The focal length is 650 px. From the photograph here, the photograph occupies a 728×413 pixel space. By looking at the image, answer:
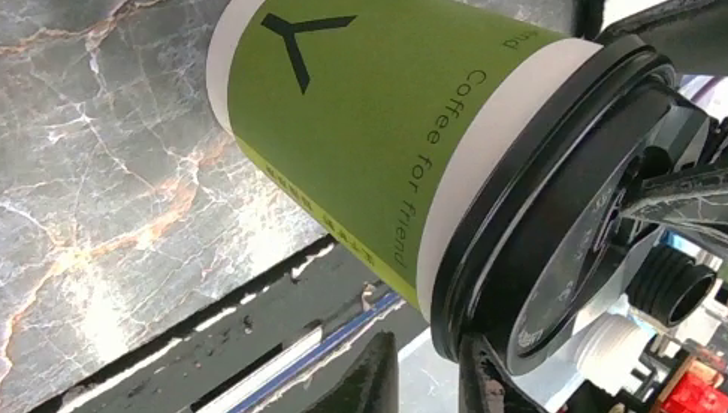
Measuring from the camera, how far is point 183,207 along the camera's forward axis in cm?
21.7

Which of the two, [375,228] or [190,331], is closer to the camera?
[375,228]

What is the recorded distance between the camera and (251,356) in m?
0.283

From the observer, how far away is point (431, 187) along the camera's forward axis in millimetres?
136

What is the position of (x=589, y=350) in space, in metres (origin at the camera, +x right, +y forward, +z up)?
(0.276, 0.755, -0.176)

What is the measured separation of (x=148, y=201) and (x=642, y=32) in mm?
150

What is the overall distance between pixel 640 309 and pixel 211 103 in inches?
27.57

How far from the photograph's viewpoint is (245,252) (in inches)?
9.78

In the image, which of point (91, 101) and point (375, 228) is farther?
point (91, 101)

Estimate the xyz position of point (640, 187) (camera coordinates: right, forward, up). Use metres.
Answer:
(0.066, 0.149, 0.005)

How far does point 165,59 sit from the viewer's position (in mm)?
187

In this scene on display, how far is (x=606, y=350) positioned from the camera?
0.754 meters

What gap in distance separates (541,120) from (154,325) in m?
0.162

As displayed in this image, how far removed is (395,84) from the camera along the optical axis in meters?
0.147

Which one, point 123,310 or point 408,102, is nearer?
point 408,102

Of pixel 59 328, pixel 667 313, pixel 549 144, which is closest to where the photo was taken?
pixel 549 144

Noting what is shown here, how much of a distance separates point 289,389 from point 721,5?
24.0 cm

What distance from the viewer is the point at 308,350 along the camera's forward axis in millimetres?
312

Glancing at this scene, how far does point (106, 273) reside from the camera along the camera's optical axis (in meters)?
0.207

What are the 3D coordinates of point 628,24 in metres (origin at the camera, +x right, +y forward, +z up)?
(0.071, 0.170, 0.048)

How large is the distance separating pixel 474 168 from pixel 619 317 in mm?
720

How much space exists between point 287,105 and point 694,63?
117mm

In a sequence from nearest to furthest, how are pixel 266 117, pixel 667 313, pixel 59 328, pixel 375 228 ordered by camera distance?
pixel 375 228, pixel 266 117, pixel 59 328, pixel 667 313
